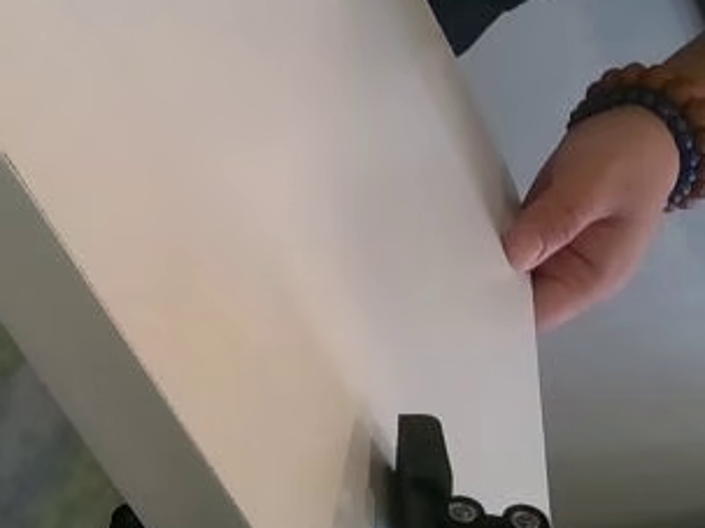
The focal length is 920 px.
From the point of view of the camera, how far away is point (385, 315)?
0.213 meters

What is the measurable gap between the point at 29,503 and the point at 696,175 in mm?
1012

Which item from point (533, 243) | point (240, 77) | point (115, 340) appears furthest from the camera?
point (533, 243)

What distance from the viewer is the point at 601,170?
1.351ft

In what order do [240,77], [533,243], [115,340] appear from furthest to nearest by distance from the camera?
[533,243] → [240,77] → [115,340]

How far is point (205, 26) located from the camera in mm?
179

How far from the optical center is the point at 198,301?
13.7cm

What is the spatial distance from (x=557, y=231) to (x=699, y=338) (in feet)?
3.601

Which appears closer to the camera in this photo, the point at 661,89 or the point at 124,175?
the point at 124,175

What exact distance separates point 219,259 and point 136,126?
0.025 meters

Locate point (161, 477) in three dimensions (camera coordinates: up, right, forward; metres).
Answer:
(-0.029, -0.026, 0.124)

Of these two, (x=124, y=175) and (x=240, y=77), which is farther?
(x=240, y=77)

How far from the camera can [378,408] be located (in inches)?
7.30

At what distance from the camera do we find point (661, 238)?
1.349 metres

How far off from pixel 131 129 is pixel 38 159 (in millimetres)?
26

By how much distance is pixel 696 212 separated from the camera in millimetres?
1321

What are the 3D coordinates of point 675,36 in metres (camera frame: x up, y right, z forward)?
(0.297, 0.416, 1.213)

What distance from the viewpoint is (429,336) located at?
0.777 feet

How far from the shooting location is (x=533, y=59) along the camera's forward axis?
1258 mm

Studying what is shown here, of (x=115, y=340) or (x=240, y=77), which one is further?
(x=240, y=77)

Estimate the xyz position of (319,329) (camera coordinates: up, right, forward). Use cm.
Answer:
(-1.2, -0.6, 17.4)

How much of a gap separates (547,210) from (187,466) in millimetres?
307

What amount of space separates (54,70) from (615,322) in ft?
4.498
